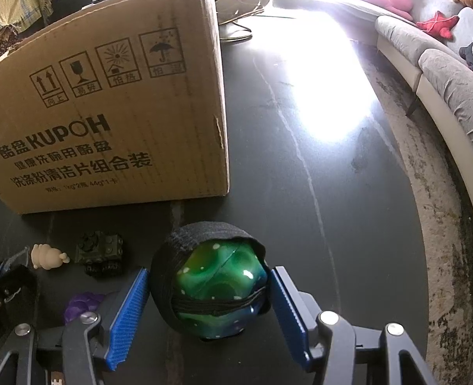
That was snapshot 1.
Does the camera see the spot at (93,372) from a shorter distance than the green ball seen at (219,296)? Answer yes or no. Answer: yes
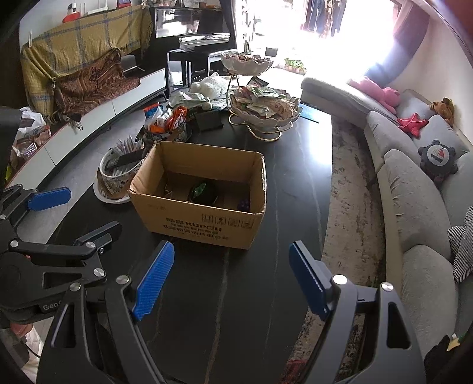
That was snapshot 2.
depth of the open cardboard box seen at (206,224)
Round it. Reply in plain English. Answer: The open cardboard box seen at (206,224) appears at a camera distance of 31 centimetres.
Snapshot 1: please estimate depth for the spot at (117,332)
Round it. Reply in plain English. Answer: Looking through the camera, the spot at (117,332) is about 6 centimetres away.
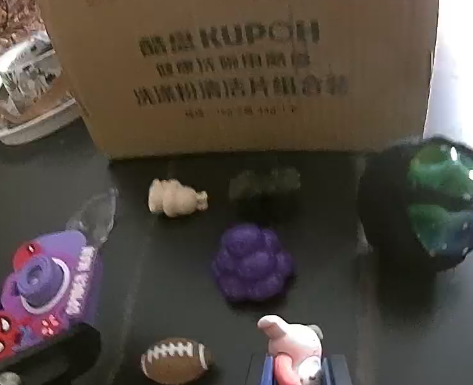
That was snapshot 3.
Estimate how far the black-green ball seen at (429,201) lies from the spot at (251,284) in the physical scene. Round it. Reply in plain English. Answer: The straight-line distance between the spot at (251,284) and the black-green ball seen at (429,201) is 9 centimetres.
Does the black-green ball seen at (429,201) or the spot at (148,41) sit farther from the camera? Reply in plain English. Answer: Comparing the spot at (148,41) and the black-green ball seen at (429,201), the more distant object is the spot at (148,41).
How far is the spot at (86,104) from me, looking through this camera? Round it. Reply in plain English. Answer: The depth of the spot at (86,104) is 27 centimetres.
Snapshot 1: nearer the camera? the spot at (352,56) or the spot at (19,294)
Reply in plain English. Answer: Weighing the spot at (352,56) against the spot at (19,294) for camera distance, the nearer is the spot at (19,294).
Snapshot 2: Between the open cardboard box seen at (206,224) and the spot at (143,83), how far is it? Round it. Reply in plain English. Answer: As the crow flies, the spot at (143,83) to the open cardboard box seen at (206,224) is 161 centimetres.
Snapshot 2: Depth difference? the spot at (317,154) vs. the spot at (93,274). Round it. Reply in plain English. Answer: From the camera, the spot at (317,154) is more distant than the spot at (93,274) by 55 centimetres.
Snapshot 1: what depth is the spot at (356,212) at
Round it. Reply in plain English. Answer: The distance from the camera to the spot at (356,212) is 18 centimetres.
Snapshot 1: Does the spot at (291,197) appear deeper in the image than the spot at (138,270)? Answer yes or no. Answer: yes
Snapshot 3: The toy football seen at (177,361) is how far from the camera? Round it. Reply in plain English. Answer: The distance between the lens and the toy football seen at (177,361) is 15 centimetres.
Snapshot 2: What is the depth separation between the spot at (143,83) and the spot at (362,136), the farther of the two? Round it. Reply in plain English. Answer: Relative to the spot at (143,83), the spot at (362,136) is further back by 22 centimetres.
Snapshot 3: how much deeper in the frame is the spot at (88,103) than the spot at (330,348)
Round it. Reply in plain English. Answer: Taking the spot at (330,348) as the reference, the spot at (88,103) is farther away by 10 centimetres.
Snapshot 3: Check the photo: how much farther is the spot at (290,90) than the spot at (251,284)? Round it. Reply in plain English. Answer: The extra depth of the spot at (290,90) over the spot at (251,284) is 5 centimetres.
